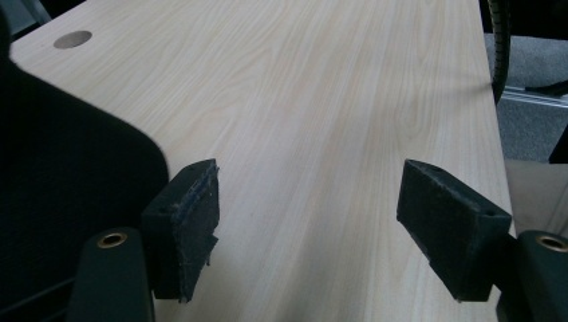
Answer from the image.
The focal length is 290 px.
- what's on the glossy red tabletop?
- the tabletop is actually light wood, and nothing is sitting in the middle of it
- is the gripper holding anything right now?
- no, it's empty
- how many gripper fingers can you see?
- two
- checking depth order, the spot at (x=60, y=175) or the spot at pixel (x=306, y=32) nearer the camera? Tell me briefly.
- The spot at (x=60, y=175), it seems.
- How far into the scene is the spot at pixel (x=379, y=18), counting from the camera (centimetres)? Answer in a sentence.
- It's 38 cm away.
